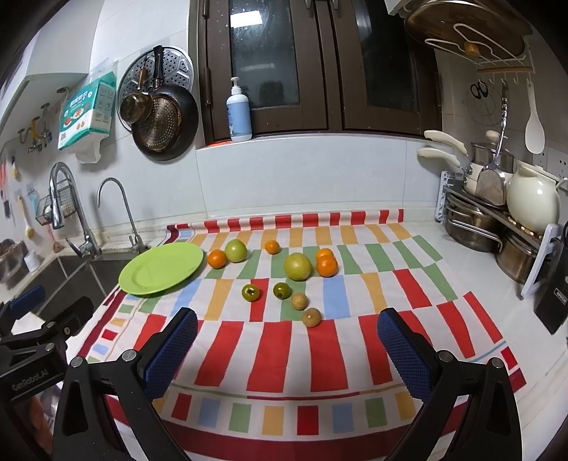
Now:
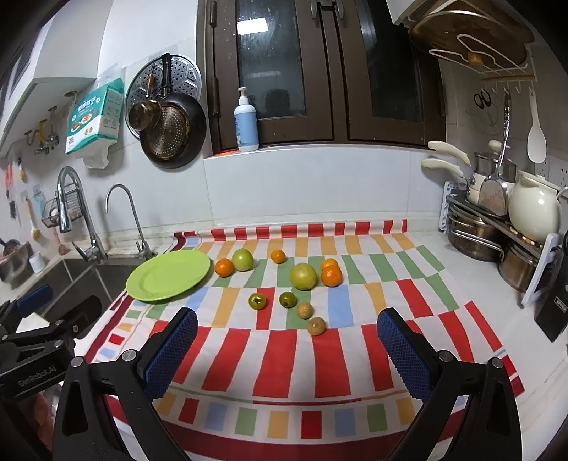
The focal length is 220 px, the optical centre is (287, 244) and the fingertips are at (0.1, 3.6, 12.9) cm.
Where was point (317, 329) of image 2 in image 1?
[313, 320]
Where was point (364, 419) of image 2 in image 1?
[363, 414]
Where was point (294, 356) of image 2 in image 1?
[288, 349]
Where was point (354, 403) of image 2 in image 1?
[352, 397]
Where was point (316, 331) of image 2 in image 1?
[311, 323]
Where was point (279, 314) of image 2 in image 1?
[273, 306]
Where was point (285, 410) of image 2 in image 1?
[280, 405]
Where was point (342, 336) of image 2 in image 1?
[338, 328]
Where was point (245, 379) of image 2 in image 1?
[239, 374]
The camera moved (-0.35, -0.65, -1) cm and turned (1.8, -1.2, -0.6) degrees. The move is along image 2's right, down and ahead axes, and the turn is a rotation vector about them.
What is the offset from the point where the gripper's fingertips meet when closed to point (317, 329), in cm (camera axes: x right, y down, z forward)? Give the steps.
In image 1: (313, 320)
Lens distortion: small
Corrected for the turn = (313, 320) rotated by (-1.8, 1.2, 0.6) degrees = (317, 328)
Shift in y = 328 - 329 = -1 px, too small to triangulate
Depth ~ 29.9 cm
Right of the camera ~ 4.4 cm
Down from the camera ~ 12.3 cm
From the fingertips = (right, down, depth) - fingertips = (4.4, 12.3, 29.9) - (0.1, 3.6, 12.9) = (4.3, 8.7, 17.0) cm
If I closed now, would that point be between the fingertips? no
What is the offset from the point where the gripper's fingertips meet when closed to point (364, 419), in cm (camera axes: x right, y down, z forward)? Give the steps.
In image 1: (363, 414)
Lens distortion: too large to triangulate
Depth ~ 17.7 cm
Right of the camera ~ 8.8 cm
Down from the camera ~ 19.8 cm
From the fingertips = (right, down, depth) - fingertips = (8.8, 19.8, 17.7) - (0.1, 3.6, 12.9) = (8.7, 16.2, 4.8) cm
If I closed now, would that point be between the fingertips? no
